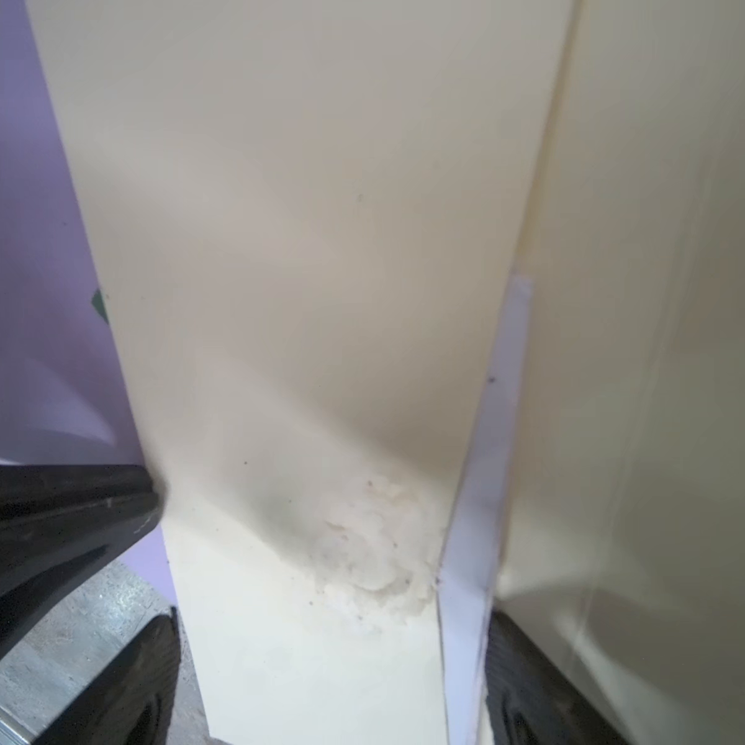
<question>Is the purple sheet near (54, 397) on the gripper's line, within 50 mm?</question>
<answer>No.</answer>
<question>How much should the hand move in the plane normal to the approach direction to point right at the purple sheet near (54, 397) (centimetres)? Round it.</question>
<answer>Shift 8 cm left and 3 cm up.</answer>
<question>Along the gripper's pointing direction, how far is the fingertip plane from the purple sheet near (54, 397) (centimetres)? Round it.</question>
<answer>5 cm along the approach axis.</answer>
